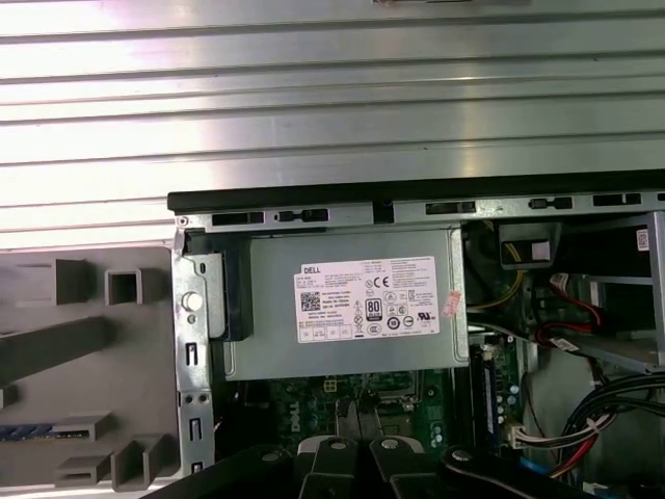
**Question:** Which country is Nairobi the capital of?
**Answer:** Kenya

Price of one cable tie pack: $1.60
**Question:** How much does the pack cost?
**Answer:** The pack costs $1.60.

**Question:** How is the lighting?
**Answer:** The ridged metal at the top is bright with glare, while the lower parts are darker.

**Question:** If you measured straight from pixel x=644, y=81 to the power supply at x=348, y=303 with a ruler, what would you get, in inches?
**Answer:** Looks like 15.3 inches.

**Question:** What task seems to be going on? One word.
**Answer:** Disassembly

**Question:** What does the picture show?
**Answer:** An opened Dell desktop computer with its power supply, cables and circuit board exposed, lying against a ridged metal surface with a gripper at the bottom edge.

